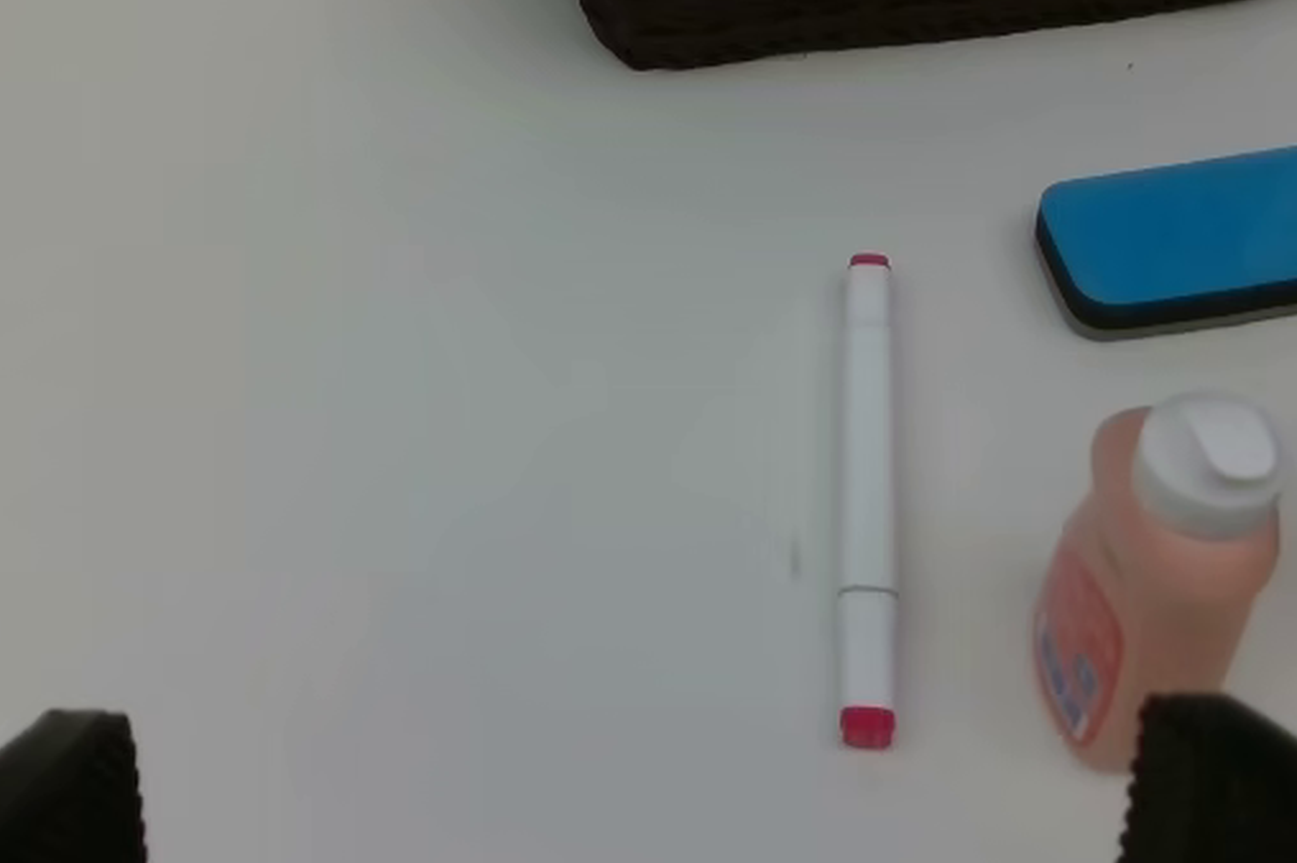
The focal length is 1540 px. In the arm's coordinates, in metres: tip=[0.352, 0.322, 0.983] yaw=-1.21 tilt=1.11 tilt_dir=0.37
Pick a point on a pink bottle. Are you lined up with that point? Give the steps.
Pink bottle: pixel (1165, 560)
Going straight down, the gripper lands: below the image
Error right in the image ≈ 0.106 m
Error up in the image ≈ 0.112 m
Image right, in the arm's axes = (cos(yaw), sin(yaw)) = (cos(-1.21), sin(-1.21)) = (0.353, -0.936)
Image up, in the arm's axes = (-sin(yaw), cos(yaw)) = (0.936, 0.353)
Move = error right × image right + error up × image up = 0.106 × (0.353, -0.936) + 0.112 × (0.936, 0.353) = (0.142, -0.060) m
Target = tip + move = (0.352, 0.322) + (0.142, -0.060) = (0.494, 0.262) m
Length of the move = √(0.142² + (-0.060)²) = 0.154 m
Lined up (within 0.02 m)? 0.154 ≥ 0.02, so no
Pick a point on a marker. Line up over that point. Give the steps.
Marker: pixel (864, 616)
Going straight down, the gripper lands: below the image
Error right in the image ≈ 0.061 m
Error up in the image ≈ 0.147 m
Image right, in the arm's axes = (cos(yaw), sin(yaw)) = (cos(-1.21), sin(-1.21)) = (0.353, -0.936)
Image up, in the arm's axes = (-sin(yaw), cos(yaw)) = (0.936, 0.353)
Move = error right × image right + error up × image up = 0.061 × (0.353, -0.936) + 0.147 × (0.936, 0.353) = (0.159, -0.005) m
Target = tip + move = (0.352, 0.322) + (0.159, -0.005) = (0.511, 0.317) m
Length of the move = √(0.159² + (-0.005)²) = 0.159 m
Already lined up (within 0.02 m)? 0.159 ≥ 0.02, so no
